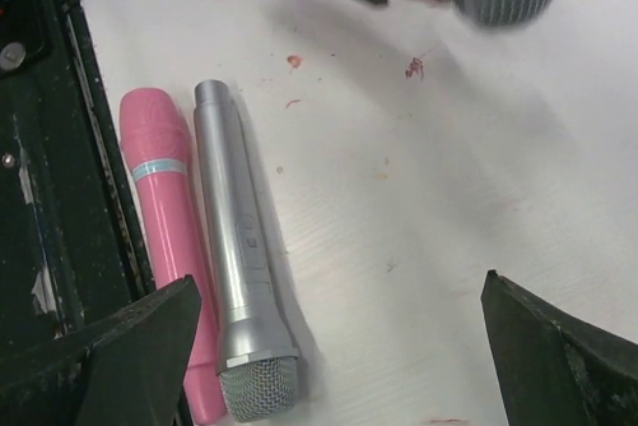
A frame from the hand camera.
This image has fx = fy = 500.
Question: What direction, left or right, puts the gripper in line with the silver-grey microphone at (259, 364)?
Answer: Left.

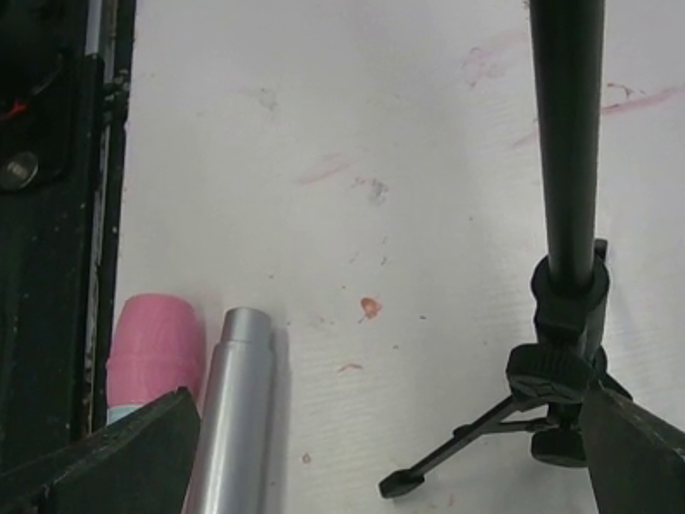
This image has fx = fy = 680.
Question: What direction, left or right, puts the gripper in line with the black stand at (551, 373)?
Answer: Right.

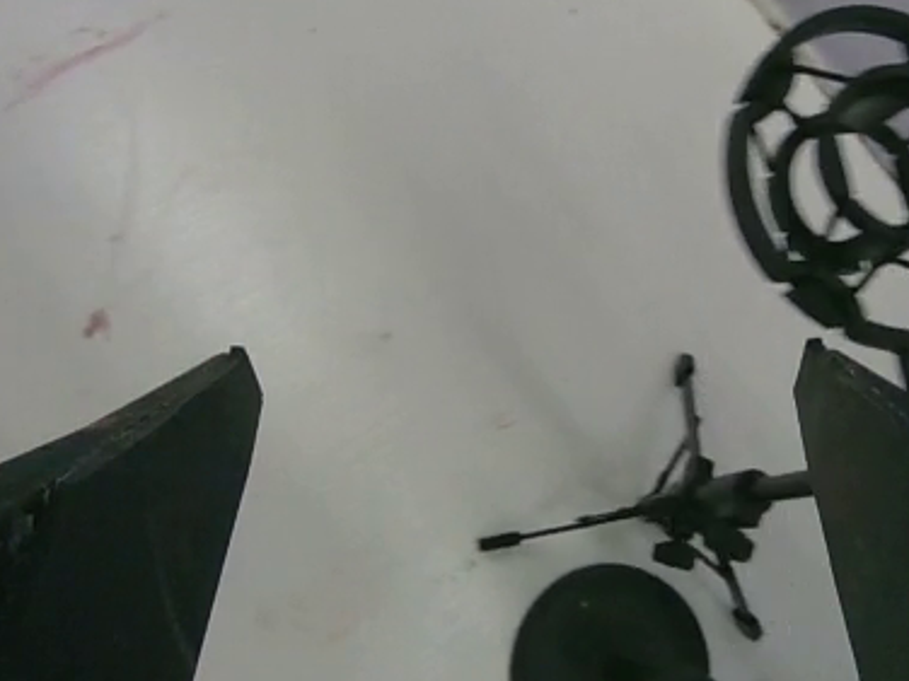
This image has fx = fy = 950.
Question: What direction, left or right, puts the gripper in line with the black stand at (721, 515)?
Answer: Right.

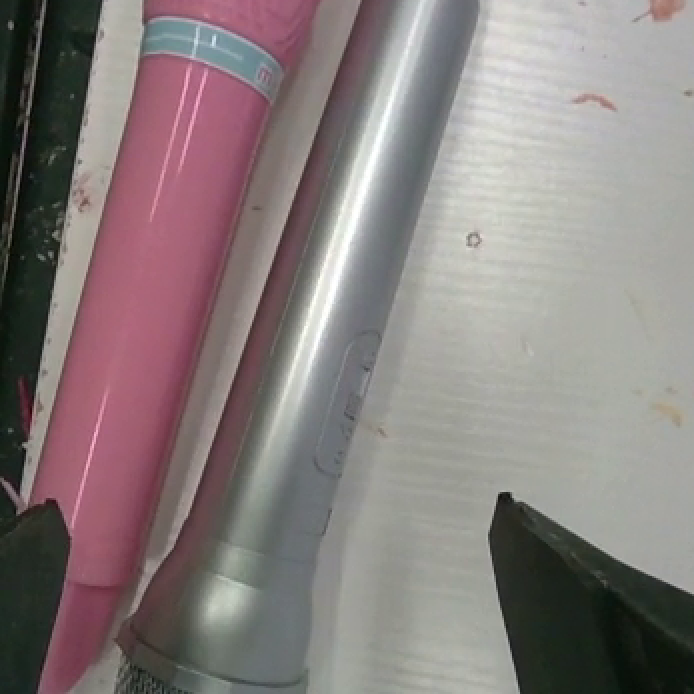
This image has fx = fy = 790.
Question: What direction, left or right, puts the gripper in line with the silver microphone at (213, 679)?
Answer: Left.

